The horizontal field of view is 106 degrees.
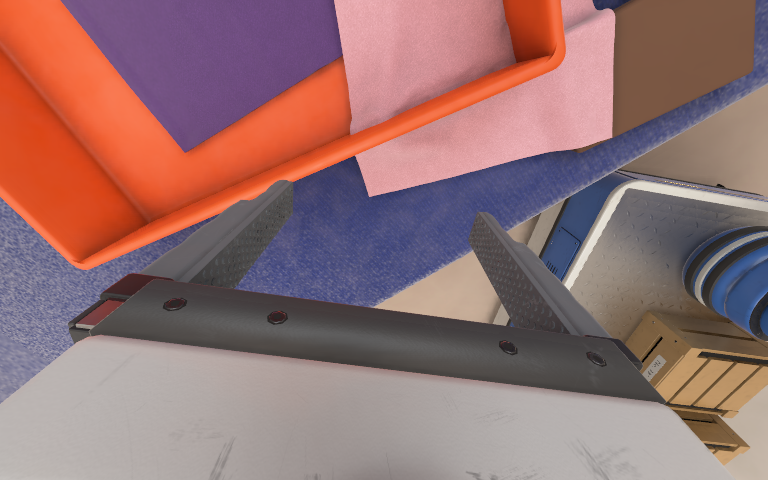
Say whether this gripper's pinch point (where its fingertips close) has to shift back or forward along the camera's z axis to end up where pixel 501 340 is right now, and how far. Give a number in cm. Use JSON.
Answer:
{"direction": "back", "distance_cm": 13.1}

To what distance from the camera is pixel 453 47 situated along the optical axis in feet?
1.169

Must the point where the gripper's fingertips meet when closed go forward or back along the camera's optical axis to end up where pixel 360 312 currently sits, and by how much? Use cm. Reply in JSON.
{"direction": "back", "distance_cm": 13.0}

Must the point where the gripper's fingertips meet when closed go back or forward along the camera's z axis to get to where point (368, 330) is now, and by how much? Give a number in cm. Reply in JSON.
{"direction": "back", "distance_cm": 13.5}

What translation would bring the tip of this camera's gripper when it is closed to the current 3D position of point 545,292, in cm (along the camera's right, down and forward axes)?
(6.8, 4.2, -8.4)

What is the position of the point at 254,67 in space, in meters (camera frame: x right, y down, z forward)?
(-0.170, -0.227, 0.383)

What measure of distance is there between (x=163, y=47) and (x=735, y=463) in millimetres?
2152

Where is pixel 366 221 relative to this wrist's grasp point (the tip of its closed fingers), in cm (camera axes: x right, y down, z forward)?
(-3.0, -1.2, 29.0)

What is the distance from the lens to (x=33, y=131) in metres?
0.377

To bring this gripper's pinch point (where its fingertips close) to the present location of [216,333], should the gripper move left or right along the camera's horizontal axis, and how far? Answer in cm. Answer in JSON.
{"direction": "left", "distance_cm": 3.7}

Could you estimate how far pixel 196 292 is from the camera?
0.074 meters

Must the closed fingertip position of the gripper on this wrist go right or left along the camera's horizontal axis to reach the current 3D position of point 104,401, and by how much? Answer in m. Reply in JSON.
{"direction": "left", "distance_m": 0.046}

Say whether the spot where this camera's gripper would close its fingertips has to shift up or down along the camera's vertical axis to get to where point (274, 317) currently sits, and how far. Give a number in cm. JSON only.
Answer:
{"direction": "down", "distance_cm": 3.8}

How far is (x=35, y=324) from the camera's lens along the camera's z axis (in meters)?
0.606

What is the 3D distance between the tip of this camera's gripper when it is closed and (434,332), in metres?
0.140

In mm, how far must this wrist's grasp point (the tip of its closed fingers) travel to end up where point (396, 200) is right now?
277

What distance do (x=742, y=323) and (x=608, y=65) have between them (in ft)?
2.107

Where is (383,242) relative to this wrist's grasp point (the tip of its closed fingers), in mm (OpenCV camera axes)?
(-1, 24, 308)

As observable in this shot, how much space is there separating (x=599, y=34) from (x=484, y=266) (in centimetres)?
36.7

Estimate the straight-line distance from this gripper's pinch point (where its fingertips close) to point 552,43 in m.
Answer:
0.230
